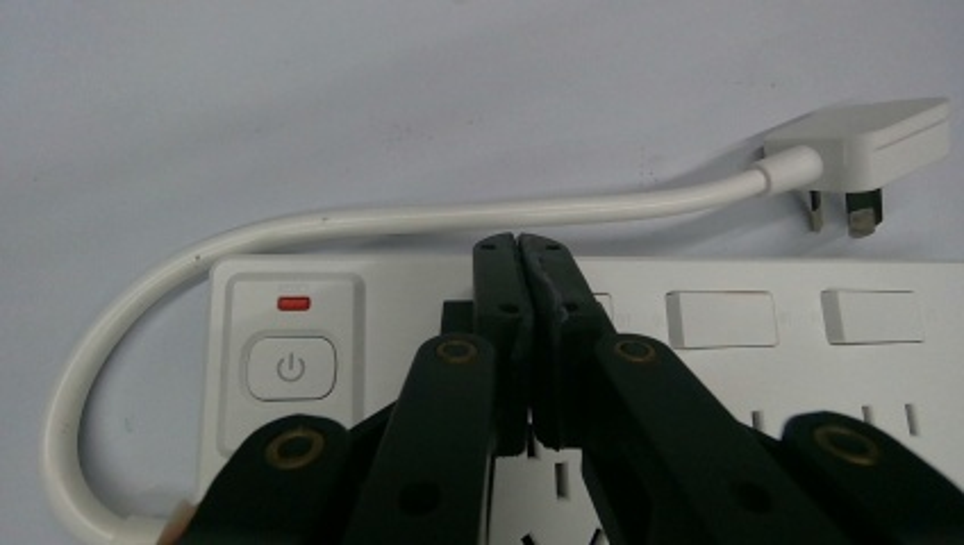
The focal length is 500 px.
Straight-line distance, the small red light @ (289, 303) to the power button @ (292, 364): 1.3 cm.
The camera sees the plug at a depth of 12.6 cm.
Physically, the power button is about 1.7 cm in length.
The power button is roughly 1.2 cm across.
